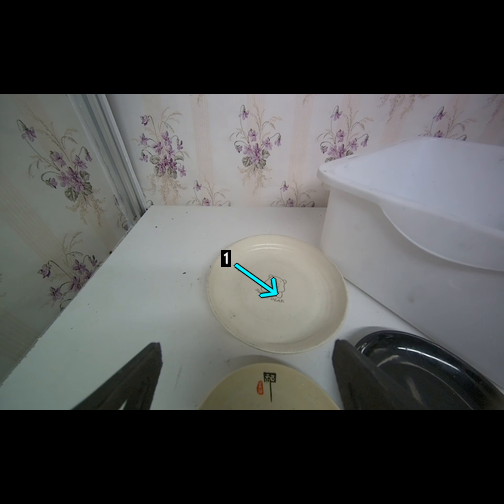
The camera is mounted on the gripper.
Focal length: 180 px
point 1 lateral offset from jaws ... 1.7 inches right
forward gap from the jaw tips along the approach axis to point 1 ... 6.1 inches
